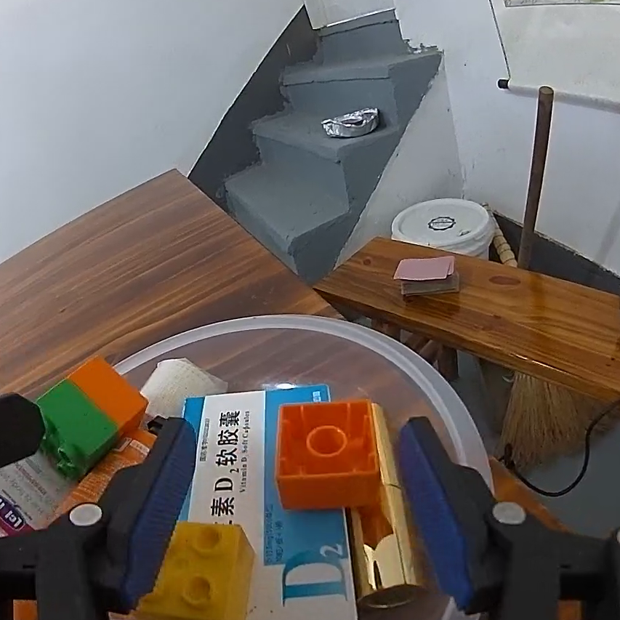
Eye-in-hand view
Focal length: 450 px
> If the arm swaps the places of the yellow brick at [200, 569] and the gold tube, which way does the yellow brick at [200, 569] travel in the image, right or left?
Right
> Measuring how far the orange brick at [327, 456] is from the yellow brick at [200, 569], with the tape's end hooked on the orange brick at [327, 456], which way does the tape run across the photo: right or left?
Left
